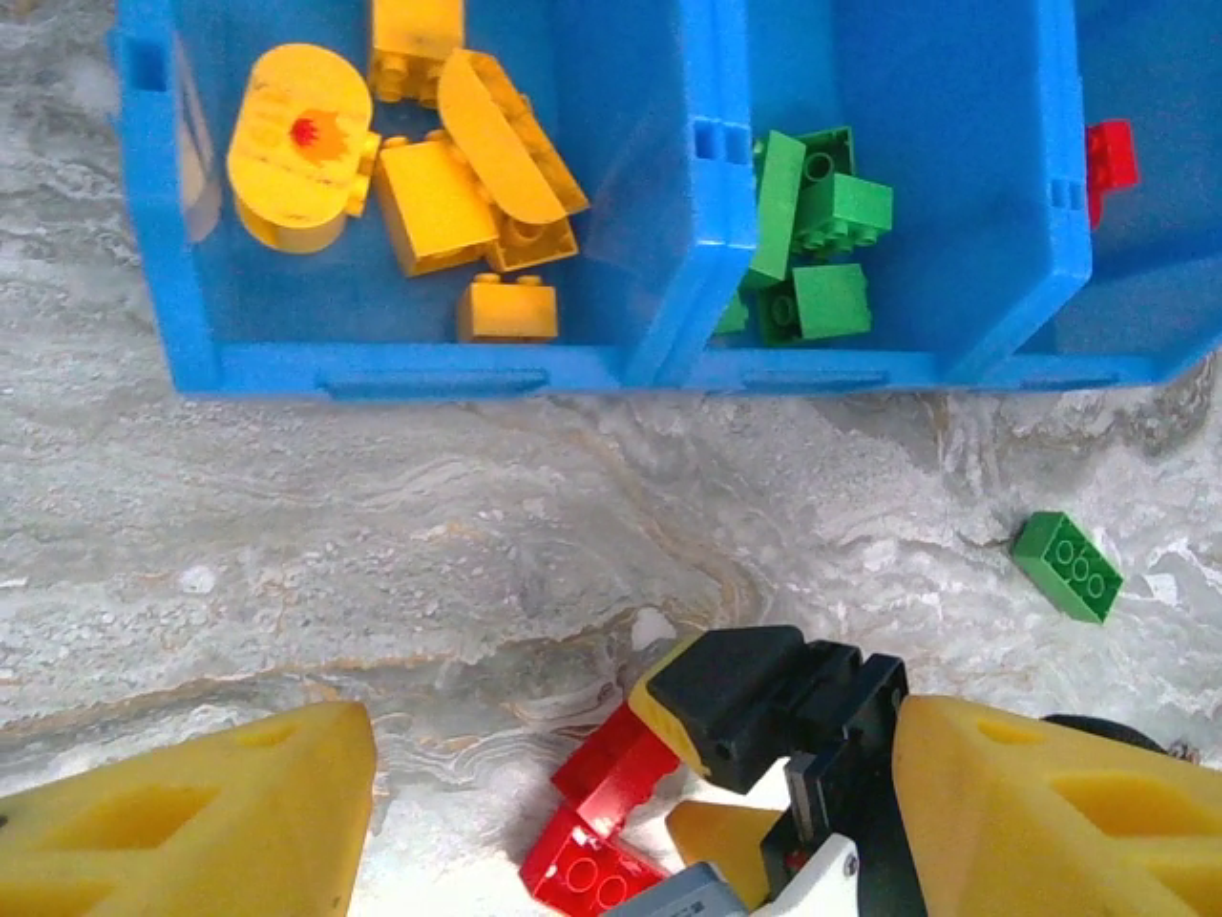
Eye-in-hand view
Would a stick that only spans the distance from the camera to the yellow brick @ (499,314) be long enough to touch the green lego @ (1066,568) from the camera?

No.

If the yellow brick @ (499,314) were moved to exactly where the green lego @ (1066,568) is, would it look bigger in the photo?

No.

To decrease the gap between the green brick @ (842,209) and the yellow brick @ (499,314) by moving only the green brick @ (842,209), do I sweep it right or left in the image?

Left.

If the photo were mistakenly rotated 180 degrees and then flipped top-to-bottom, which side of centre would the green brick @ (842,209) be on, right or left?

Left.

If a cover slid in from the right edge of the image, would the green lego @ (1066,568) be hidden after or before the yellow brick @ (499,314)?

Before.

